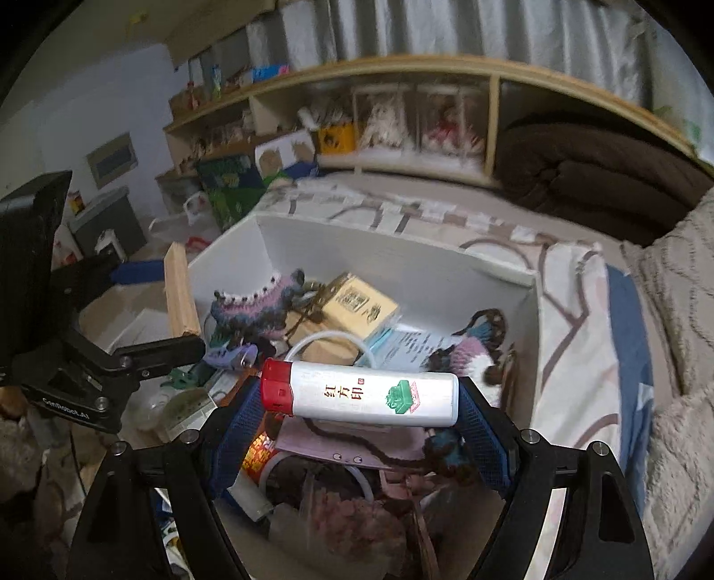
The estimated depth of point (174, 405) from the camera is 17.1 cm.
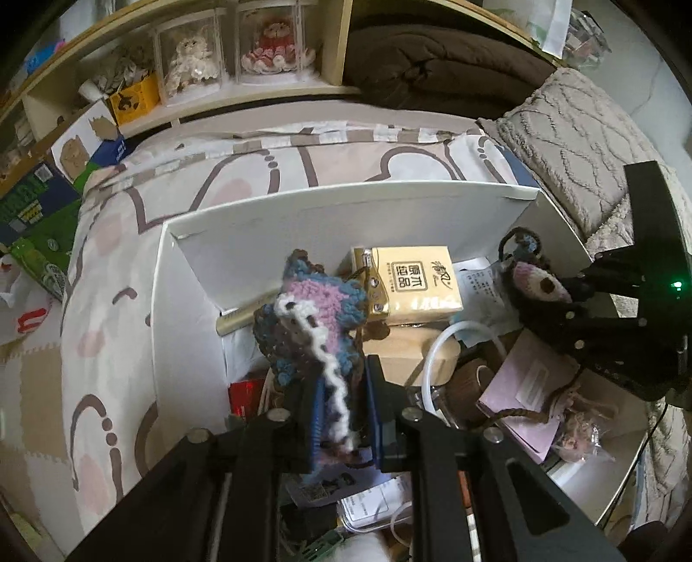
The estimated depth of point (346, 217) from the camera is 15.9 cm.
